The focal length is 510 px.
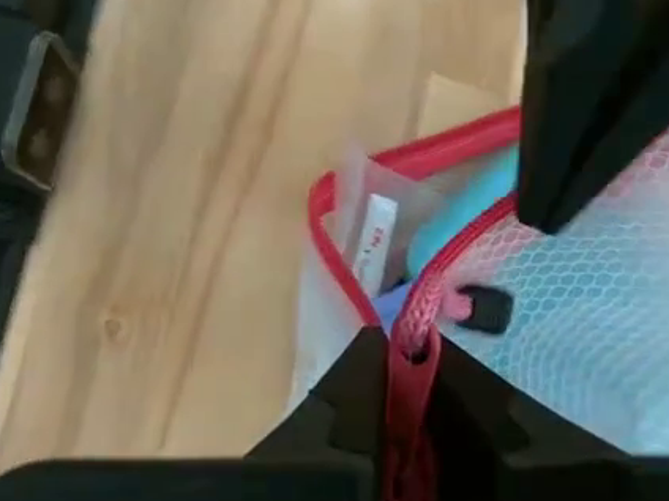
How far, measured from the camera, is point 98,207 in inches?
7.72

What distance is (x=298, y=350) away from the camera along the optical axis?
216 mm

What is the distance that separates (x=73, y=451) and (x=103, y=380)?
0.03 metres

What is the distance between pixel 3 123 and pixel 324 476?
148 millimetres

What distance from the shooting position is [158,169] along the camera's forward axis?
0.668ft

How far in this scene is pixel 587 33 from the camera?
3.71 inches

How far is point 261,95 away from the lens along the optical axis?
218 millimetres

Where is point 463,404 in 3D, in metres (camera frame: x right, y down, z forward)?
(0.018, 0.021, 0.070)

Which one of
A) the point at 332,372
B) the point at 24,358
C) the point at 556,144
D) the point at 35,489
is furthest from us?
the point at 24,358

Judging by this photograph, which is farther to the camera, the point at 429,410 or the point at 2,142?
the point at 2,142

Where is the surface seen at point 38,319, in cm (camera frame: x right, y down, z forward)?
(-10.8, 2.5, 18.8)

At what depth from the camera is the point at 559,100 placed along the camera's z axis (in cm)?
10.1

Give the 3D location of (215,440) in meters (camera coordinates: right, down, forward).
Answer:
(-0.048, 0.076, 0.204)

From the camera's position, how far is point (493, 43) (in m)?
0.26

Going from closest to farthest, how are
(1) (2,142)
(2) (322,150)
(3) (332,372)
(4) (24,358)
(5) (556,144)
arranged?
(3) (332,372) → (5) (556,144) → (1) (2,142) → (4) (24,358) → (2) (322,150)

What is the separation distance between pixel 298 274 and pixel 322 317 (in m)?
0.02

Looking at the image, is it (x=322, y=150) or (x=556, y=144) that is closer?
(x=556, y=144)

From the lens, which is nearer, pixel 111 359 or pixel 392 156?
pixel 111 359

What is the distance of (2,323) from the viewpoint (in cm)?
18.4

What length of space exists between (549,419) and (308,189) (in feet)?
0.55

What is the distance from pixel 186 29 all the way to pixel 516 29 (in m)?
0.16

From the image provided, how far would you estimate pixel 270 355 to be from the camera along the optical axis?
0.21 m
